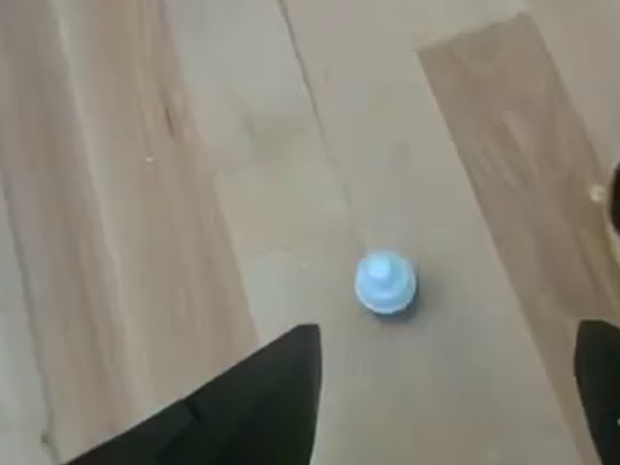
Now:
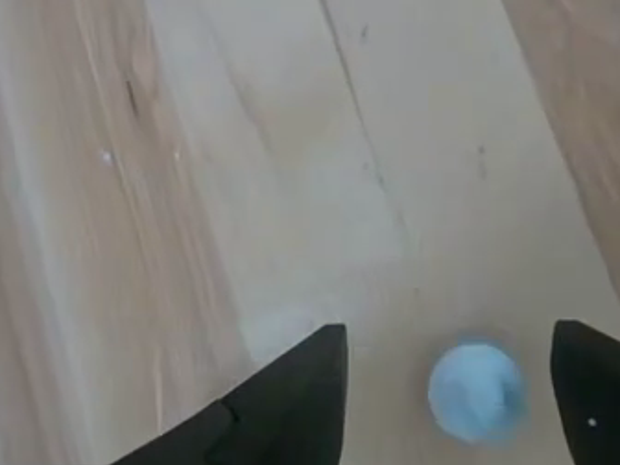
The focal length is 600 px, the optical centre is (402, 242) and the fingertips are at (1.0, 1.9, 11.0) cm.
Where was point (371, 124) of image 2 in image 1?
[329, 134]
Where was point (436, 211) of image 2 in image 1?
[371, 187]
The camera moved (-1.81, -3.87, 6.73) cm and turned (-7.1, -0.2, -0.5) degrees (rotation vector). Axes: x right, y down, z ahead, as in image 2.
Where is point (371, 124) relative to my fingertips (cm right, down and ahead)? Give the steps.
In image 1: (329, 134)
Lens distortion: small
Corrected for the turn = (329, 134) rotated by (7.1, 0.2, 0.5) degrees = (330, 54)
Shift in y = 54 - 124 = -70 px
Pixels from centre = 54 - 242 = -188 px
Depth = (focal length · move down - pixels from centre · move ahead) / shift = (600 · (-3.87) - (-188) · 6.73) / (-70) = (-2322 - (-1265.24)) / (-70) = -1056.76 / (-70) = 15.1 cm
Right of the camera = (x - centre x) · depth / focal length = (371 - 402) · 15.1 / 600 = -0.8 cm
Down from the camera = (y - centre y) · depth / focal length = (124 - 242) · 15.1 / 600 = -3.0 cm
From the fingertips = (right, down, depth) - fingertips = (-0.8, -3.0, 15.1) - (1.0, 1.9, 11.0) = (-1.8, -4.9, 4.1) cm
Would closing now pinch that exact spot? no
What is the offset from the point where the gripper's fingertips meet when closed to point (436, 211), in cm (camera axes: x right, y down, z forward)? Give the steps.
In image 1: (371, 187)
Lens distortion: small
Corrected for the turn = (371, 187) rotated by (7.1, 0.2, 0.5) degrees = (373, 111)
Shift in y = 111 - 211 = -100 px
Pixels from centre = 111 - 242 = -131 px
Depth = (focal length · move down - pixels from centre · move ahead) / shift = (600 · (-3.87) - (-131) · 6.73) / (-100) = (-2322 - (-881.63)) / (-100) = -1440.37 / (-100) = 14.4 cm
Right of the camera = (x - centre x) · depth / focal length = (436 - 402) · 14.4 / 600 = 0.8 cm
Down from the camera = (y - centre y) · depth / focal length = (211 - 242) · 14.4 / 600 = -0.7 cm
From the fingertips = (right, down, depth) - fingertips = (0.8, -0.7, 14.4) - (1.0, 1.9, 11.0) = (-0.2, -2.6, 3.4) cm
Would closing now pinch that exact spot? no
